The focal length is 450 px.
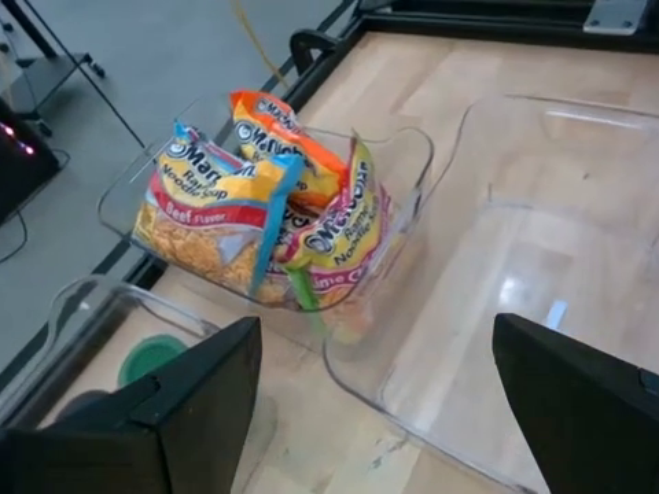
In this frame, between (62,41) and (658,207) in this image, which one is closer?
(658,207)

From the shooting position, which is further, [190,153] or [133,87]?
[133,87]

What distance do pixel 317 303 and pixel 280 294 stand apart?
4.2 cm

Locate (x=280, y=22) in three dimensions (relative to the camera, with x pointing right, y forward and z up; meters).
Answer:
(-0.286, 2.631, 1.326)

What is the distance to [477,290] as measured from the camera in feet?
1.201

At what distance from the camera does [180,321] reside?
0.422m

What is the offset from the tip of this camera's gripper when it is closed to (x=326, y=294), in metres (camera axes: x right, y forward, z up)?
(-0.013, 0.211, -0.014)

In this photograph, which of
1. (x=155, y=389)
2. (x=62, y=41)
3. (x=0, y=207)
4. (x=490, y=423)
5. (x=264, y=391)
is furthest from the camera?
(x=62, y=41)

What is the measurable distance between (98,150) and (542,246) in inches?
94.52

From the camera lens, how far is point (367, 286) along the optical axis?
319mm

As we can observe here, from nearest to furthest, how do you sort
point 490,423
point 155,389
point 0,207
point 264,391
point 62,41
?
point 155,389 → point 490,423 → point 264,391 → point 0,207 → point 62,41

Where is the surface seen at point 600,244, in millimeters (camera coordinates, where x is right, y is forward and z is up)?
(224, 362, 2)

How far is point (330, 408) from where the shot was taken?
0.339 metres

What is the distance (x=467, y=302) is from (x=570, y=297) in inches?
3.07

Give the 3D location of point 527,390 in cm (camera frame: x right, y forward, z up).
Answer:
(4.1, 9.0, -2.9)

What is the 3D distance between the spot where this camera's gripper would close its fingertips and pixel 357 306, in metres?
0.221

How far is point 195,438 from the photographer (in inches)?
2.75

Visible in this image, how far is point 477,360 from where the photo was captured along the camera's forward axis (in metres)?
0.333

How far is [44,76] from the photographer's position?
271.8cm

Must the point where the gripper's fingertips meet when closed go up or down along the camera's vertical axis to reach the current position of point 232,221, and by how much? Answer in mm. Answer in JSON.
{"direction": "up", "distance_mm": 39}

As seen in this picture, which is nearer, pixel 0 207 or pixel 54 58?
pixel 0 207

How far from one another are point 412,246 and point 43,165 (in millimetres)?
2429

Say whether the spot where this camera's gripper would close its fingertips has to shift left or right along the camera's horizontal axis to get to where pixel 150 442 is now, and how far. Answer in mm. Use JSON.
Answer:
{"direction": "left", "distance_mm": 34}

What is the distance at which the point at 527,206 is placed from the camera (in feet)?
1.318

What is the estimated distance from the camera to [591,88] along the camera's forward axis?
469 mm

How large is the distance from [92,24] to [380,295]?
3.810 m

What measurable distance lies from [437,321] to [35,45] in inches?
145.59
